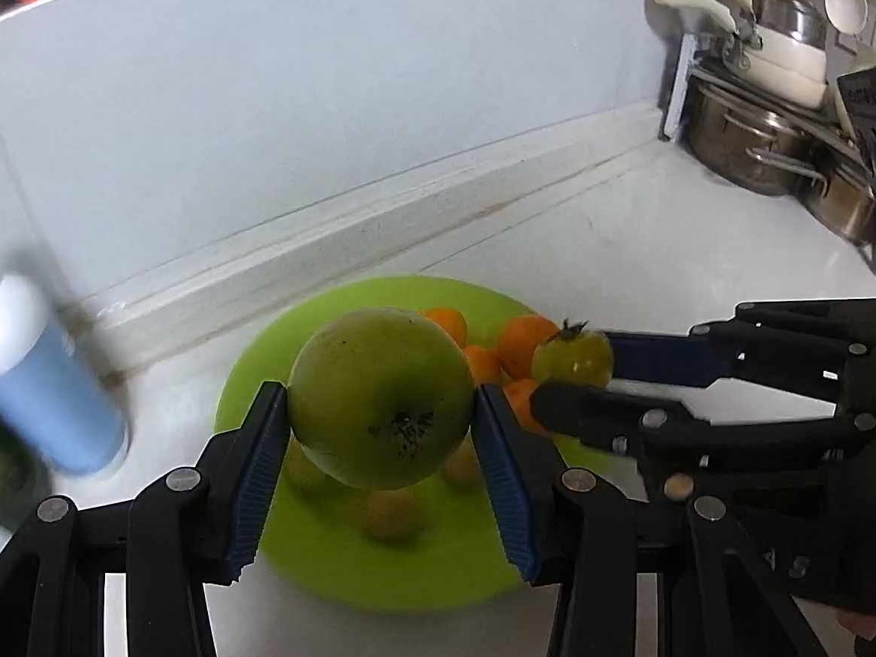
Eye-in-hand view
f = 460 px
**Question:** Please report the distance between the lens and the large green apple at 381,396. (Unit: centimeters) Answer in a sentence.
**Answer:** Relative to the camera, the large green apple at 381,396 sits at a depth of 10.1 cm.

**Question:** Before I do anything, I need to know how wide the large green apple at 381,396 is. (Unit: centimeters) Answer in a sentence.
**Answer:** Side to side, the width of the large green apple at 381,396 is about 4.6 cm.

